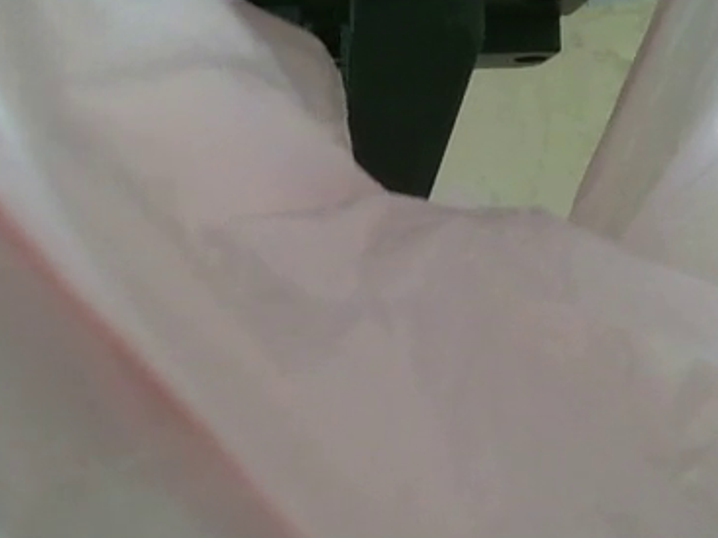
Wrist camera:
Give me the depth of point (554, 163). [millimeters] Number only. 501
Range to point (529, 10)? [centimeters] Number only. 14.2
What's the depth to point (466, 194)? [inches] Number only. 19.8
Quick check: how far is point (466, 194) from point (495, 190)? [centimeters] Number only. 1.9
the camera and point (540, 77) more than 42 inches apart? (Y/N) N
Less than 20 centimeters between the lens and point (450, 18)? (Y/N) Y
